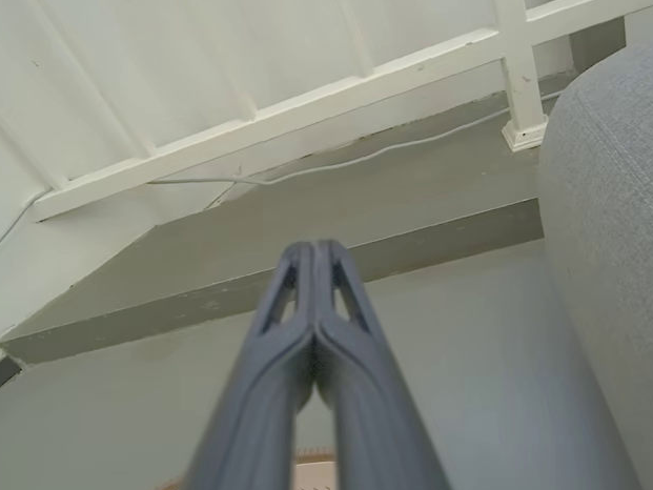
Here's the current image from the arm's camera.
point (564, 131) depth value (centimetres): 40.5
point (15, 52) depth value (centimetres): 82.7
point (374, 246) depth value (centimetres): 75.9
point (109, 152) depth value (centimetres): 97.8
